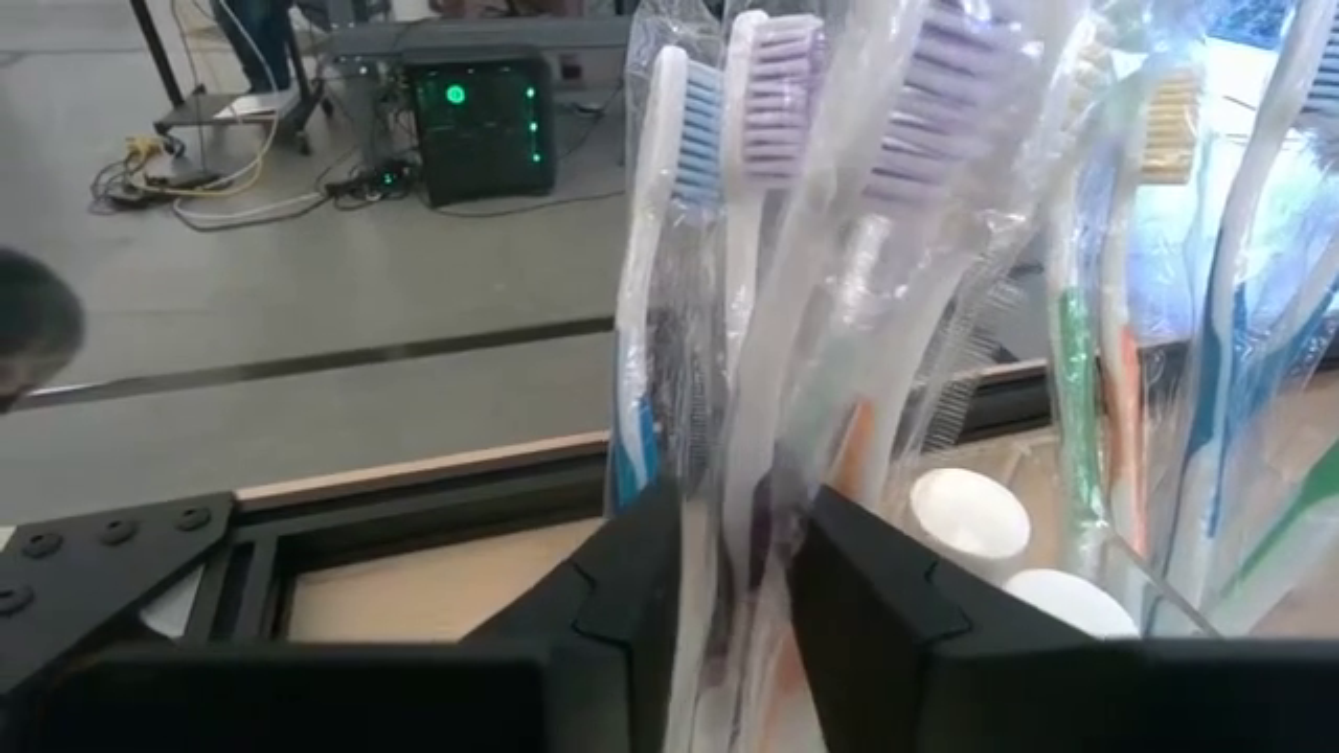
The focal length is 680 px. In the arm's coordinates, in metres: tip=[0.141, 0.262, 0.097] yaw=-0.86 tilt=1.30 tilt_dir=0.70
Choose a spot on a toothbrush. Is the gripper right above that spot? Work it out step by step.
Toothbrush: pixel (1294, 93)
Going straight down, the gripper lands at: (736, 500)
Offset right in the image ≈ 0.129 m
Offset up in the image ≈ 0.084 m
Image right, in the arm's axes = (cos(yaw), sin(yaw)) = (cos(-0.86), sin(-0.86)) = (0.652, -0.758)
Image up, in the arm's axes = (-sin(yaw), cos(yaw)) = (0.758, 0.652)
Move = offset right * image right + offset up * image up = 0.129 * (0.652, -0.758) + 0.084 * (0.758, 0.652) = (0.148, -0.043) m
Target = tip + move = (0.141, 0.262) + (0.148, -0.043) = (0.289, 0.219) m
Distance to move = sqrt(0.148^2 + (-0.043)^2) = 0.154 m
Lined up (within 0.02 m)? 0.154 >= 0.02, so no
